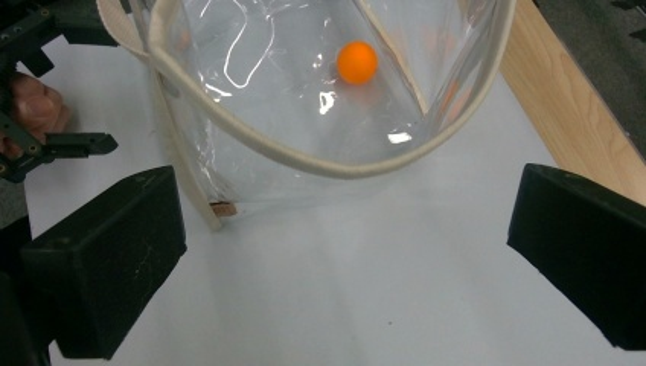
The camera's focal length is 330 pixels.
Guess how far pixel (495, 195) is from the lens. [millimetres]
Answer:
It's about 311 millimetres away.
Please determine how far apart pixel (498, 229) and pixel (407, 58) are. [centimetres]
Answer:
Best guess: 19.3 centimetres.
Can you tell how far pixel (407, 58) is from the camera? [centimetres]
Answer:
I'd say 34.7 centimetres.
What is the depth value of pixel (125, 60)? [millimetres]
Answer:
It's roughly 355 millimetres from the lens.
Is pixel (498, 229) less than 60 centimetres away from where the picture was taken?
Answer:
Yes
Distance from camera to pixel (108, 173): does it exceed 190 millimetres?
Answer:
Yes
